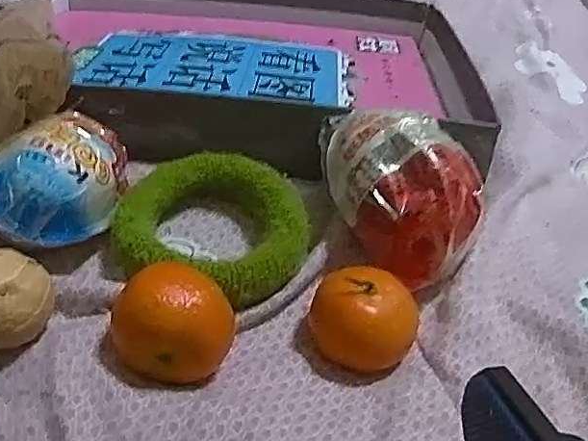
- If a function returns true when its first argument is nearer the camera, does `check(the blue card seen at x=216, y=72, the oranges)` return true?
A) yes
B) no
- B) no
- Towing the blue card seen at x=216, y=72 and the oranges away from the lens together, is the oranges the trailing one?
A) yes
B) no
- A) yes
